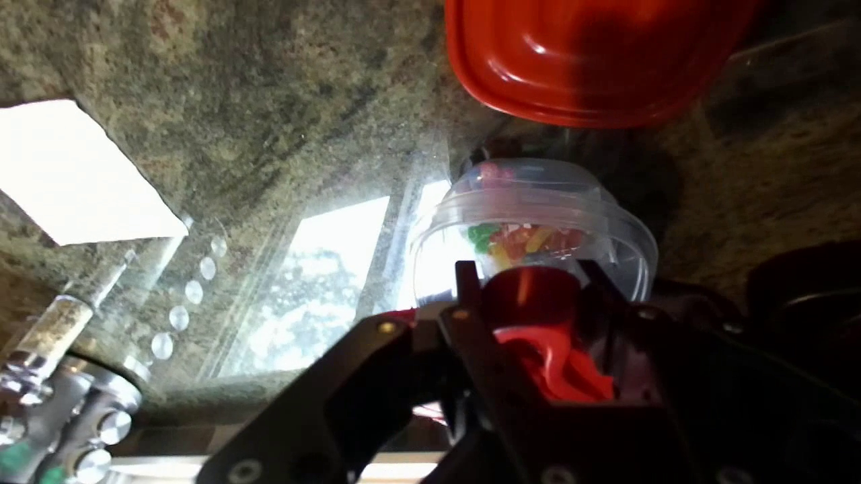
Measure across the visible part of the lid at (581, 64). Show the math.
True size ≈ 15.1 cm
Edge pixels: (451, 64), (722, 64)
Size in the image = 722 − 451 = 271 px
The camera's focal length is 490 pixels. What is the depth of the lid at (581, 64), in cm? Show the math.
Depth = focal length × true size / size in the image = 490 × 15.1 / 271 = 27.3 cm
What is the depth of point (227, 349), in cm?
68.7
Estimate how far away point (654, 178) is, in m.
0.356
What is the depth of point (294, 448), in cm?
8.3
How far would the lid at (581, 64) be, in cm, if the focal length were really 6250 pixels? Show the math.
Depth = focal length × true size / size in the image = 6250 × 15.1 / 271 = 348.2 cm
